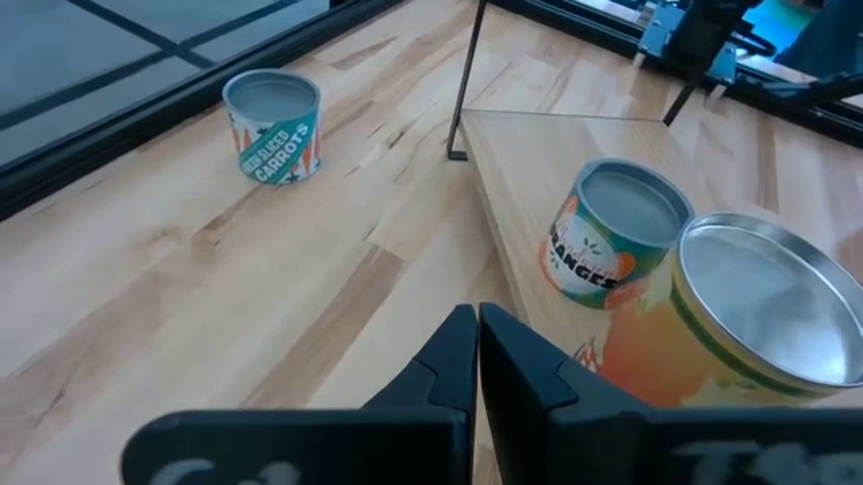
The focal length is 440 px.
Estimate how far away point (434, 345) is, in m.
0.081
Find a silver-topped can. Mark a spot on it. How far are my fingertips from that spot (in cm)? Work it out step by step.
Where the fingertips would meet: at (476, 323), depth ~ 11.0 cm
Silver-topped can: at (271, 96), depth ~ 31.2 cm
Ahead = object depth - fingertip depth = 31.2 - 11.0 = 20.2 cm
Right of the fingertips ~ -12.8 cm
Down from the fingertips ~ -12.7 cm
Straight-line distance = sqrt(ahead**2 + right**2 + down**2) = sqrt(20.2**2 + (-12.8)**2 + (-12.7)**2) = 27.1 cm
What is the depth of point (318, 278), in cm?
28.4
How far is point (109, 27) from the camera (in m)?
1.935
